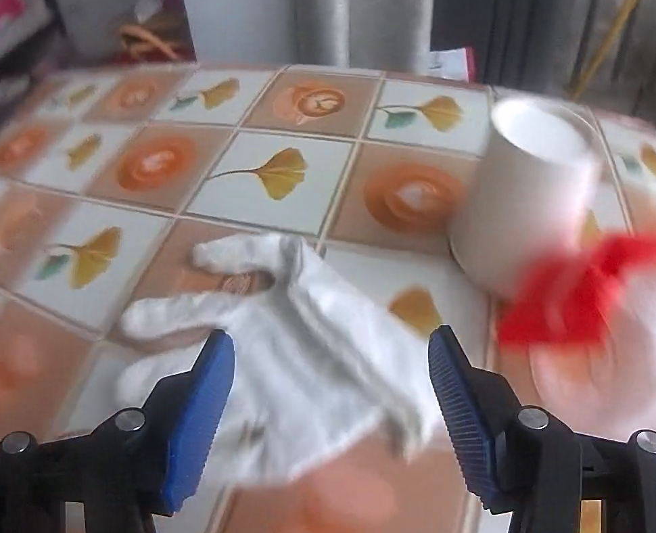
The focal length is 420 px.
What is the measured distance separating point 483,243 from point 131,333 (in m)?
0.17

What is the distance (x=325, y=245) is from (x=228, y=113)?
14.6 cm

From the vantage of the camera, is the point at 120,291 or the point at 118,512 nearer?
the point at 118,512

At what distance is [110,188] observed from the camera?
247mm

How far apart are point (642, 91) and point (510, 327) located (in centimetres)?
128.3

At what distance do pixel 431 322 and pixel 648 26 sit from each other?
145.1cm

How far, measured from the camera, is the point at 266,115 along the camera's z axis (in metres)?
0.28

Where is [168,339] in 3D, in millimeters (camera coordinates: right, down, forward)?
(-73, 34, 180)

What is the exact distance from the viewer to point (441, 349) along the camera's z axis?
4.10 inches

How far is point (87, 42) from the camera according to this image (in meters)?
1.46

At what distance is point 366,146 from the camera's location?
24.9 centimetres

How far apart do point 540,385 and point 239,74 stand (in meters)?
0.32

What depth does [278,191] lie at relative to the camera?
23.1cm

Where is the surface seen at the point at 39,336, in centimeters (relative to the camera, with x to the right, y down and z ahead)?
(-15.5, 4.0, 18.4)

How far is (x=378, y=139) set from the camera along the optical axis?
0.826 feet

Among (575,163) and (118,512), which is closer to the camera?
(118,512)

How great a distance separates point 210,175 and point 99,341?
120 mm

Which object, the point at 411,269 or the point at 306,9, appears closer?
the point at 411,269

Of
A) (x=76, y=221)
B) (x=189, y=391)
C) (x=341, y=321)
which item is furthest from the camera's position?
(x=76, y=221)

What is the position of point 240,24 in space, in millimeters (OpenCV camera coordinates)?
(-197, -528, 791)

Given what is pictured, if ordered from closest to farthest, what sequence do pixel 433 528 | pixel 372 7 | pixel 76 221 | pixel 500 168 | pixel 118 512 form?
1. pixel 118 512
2. pixel 433 528
3. pixel 500 168
4. pixel 76 221
5. pixel 372 7

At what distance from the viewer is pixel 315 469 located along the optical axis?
0.471 feet

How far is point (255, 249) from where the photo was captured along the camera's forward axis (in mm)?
204
